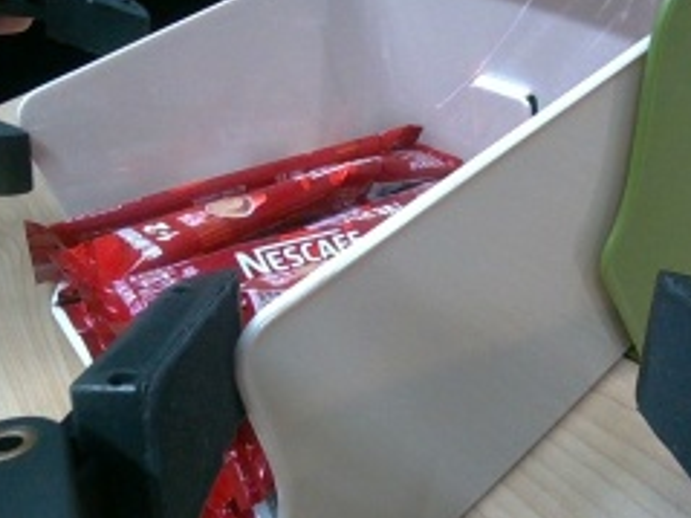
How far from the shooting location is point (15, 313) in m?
0.302

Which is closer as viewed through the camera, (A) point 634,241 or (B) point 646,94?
(B) point 646,94

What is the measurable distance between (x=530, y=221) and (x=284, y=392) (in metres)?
0.067

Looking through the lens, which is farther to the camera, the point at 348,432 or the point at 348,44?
the point at 348,44

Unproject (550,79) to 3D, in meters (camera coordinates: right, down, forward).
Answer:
(0.062, -0.054, 0.187)

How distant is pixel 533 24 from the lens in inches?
7.14

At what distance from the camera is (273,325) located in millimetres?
83

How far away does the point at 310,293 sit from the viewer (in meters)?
0.084

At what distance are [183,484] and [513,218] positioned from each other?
0.081 meters

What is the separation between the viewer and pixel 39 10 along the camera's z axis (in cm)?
25.1

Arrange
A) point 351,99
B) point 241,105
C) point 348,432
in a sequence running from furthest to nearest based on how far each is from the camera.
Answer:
point 351,99 > point 241,105 > point 348,432

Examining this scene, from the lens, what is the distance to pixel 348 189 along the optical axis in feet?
0.720

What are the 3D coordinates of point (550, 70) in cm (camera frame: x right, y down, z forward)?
(6.1, -5.6, 18.5)

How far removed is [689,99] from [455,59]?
93 millimetres

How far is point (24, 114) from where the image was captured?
0.188 meters

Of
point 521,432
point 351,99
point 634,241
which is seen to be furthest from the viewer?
point 351,99

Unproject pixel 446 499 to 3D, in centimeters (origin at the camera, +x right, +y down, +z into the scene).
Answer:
(2.7, 6.5, 16.6)

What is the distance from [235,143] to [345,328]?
0.150 meters

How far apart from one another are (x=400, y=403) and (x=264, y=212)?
0.326ft

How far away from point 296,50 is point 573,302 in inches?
5.21

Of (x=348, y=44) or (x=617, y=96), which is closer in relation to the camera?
(x=617, y=96)

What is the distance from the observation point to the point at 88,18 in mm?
249

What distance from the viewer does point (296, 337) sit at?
3.37 inches
